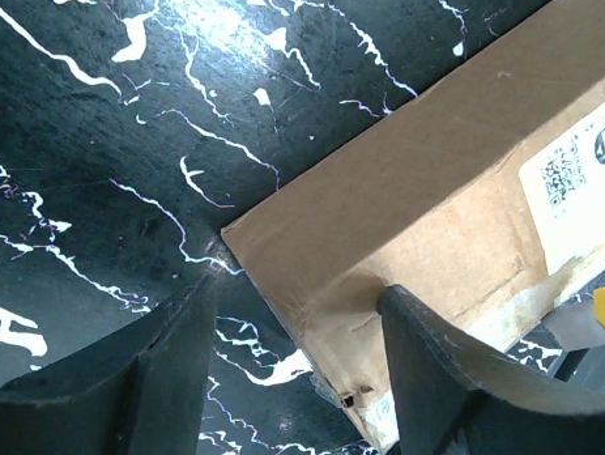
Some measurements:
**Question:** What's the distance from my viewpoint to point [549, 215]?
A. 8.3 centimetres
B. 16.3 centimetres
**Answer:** B.

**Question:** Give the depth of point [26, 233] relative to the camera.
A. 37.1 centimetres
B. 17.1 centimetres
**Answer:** B.

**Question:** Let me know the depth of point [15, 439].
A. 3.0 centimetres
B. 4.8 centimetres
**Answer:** B.

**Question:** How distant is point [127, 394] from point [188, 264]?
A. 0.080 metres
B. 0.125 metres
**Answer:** B.

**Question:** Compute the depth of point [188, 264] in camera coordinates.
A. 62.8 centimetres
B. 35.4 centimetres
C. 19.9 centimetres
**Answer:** C.

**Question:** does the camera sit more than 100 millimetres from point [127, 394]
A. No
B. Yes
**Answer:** A.

